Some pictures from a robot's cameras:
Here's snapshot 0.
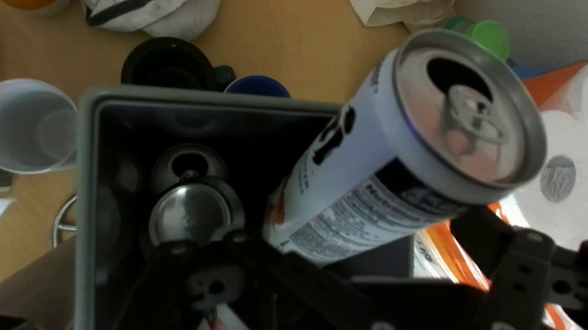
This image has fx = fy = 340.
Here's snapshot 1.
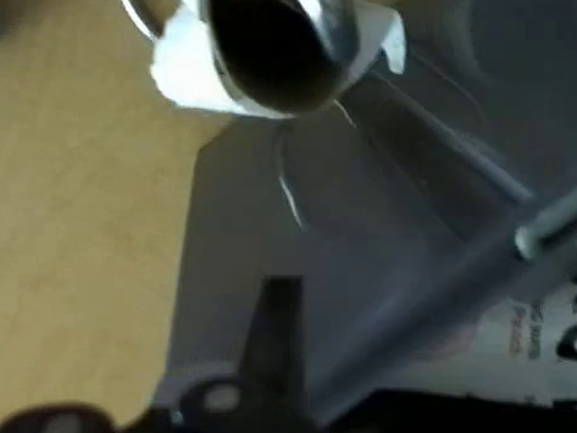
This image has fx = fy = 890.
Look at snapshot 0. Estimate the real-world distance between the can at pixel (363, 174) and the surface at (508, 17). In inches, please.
21.9 in
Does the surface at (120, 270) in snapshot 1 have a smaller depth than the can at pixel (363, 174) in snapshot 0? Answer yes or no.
no
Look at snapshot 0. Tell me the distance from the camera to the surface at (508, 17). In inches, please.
20.1 in
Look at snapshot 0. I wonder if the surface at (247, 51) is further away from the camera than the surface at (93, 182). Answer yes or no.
yes
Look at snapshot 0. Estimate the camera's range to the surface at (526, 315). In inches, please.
2.9 in
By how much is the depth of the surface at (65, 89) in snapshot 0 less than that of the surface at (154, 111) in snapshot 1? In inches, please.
3.8 in
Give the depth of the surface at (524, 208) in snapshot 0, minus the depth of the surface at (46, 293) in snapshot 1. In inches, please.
-11.7 in
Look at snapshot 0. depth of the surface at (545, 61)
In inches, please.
19.2 in
